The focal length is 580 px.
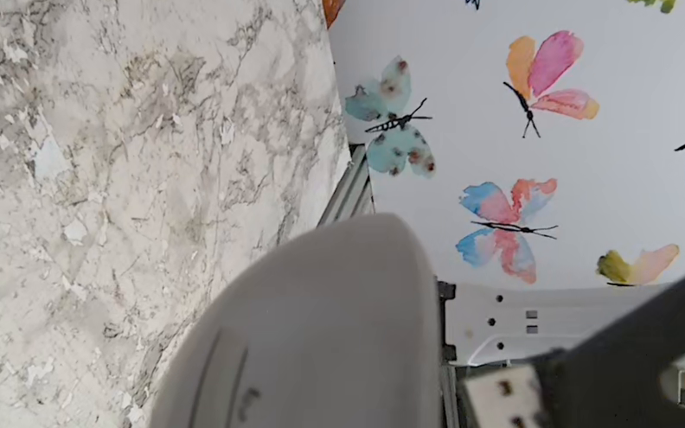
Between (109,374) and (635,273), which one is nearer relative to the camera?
(109,374)

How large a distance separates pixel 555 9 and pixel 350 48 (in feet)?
0.744

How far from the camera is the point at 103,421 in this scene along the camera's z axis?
0.953 feet

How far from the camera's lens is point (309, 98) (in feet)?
2.047

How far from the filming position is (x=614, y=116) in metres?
0.727

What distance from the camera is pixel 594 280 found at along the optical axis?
2.717 ft

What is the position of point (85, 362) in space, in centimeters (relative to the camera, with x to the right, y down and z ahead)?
(-13.5, 7.3, 28.1)

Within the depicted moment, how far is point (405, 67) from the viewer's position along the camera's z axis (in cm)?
75.0

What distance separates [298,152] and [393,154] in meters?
0.237

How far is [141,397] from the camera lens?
0.322 metres

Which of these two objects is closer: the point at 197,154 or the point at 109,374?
the point at 109,374

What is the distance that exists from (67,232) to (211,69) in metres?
0.191

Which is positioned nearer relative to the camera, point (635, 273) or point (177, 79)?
point (177, 79)

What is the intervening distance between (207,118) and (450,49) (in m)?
0.399

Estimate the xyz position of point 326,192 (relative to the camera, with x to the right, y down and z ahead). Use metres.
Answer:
(-0.023, -0.020, 0.664)

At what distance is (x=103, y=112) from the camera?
1.015 feet

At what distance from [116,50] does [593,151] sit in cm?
59.6

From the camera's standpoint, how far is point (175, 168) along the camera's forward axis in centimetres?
37.3

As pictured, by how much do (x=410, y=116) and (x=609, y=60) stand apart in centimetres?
21.7

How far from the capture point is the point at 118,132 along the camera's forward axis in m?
0.320

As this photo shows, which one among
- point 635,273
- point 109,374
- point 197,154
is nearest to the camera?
point 109,374

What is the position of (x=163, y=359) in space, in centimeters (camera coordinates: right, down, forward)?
(-11.3, 8.6, 34.6)

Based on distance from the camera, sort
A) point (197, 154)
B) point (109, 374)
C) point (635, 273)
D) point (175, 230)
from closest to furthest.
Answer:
point (109, 374)
point (175, 230)
point (197, 154)
point (635, 273)
